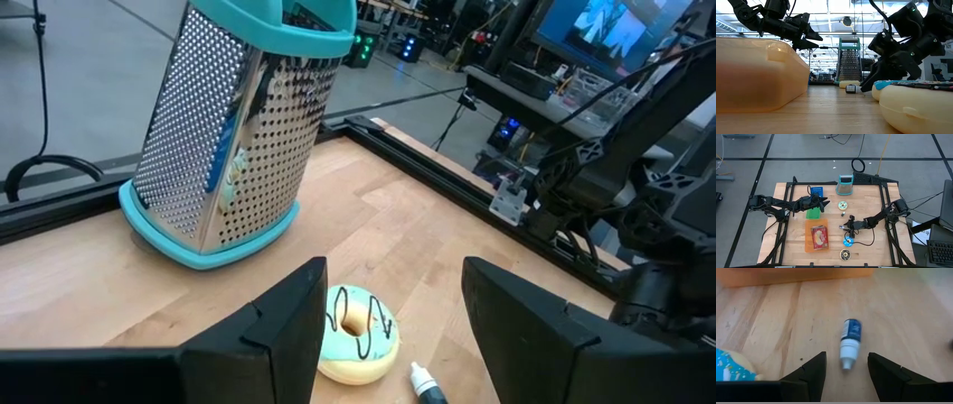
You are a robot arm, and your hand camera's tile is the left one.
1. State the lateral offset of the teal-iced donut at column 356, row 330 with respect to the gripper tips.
Around 1.4cm to the left.
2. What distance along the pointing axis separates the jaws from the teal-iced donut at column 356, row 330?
Still 14.1cm.
